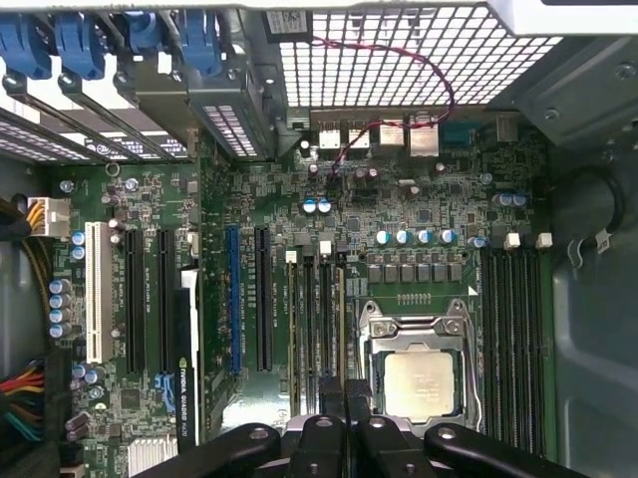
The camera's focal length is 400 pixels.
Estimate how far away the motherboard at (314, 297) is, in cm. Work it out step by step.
Actual span ≈ 31.2 cm
Edge pixels: (57, 310), (548, 287)
Span in the image = √((548 - 57)² + (310 - 287)²) = 492 px
Depth = focal length × actual span / span in the image = 400 × 31.2 / 492 = 25.4 cm
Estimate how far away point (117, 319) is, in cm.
25.0
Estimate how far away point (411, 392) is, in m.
0.24
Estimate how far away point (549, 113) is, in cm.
19.1
